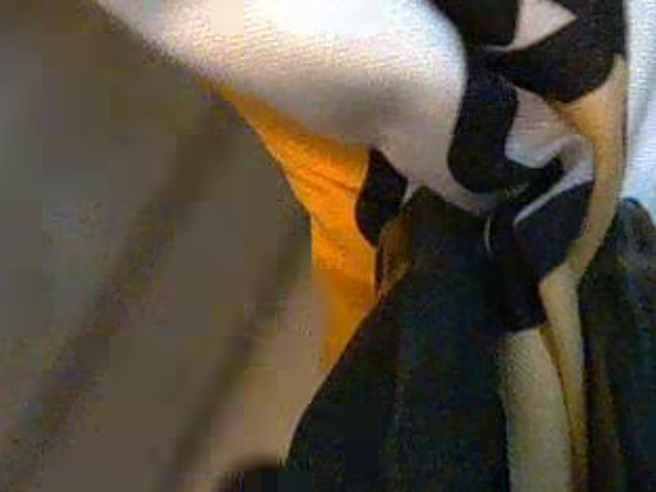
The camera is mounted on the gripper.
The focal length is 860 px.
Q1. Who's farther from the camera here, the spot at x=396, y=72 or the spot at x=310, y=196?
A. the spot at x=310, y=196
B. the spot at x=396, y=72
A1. A. the spot at x=310, y=196

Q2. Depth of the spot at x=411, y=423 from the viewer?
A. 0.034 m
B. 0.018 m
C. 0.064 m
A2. C. 0.064 m

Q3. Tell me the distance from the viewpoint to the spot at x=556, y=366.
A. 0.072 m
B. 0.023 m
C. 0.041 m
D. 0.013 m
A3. A. 0.072 m

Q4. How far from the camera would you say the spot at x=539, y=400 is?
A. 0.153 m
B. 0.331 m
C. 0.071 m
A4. C. 0.071 m

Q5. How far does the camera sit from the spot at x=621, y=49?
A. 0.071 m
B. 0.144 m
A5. A. 0.071 m

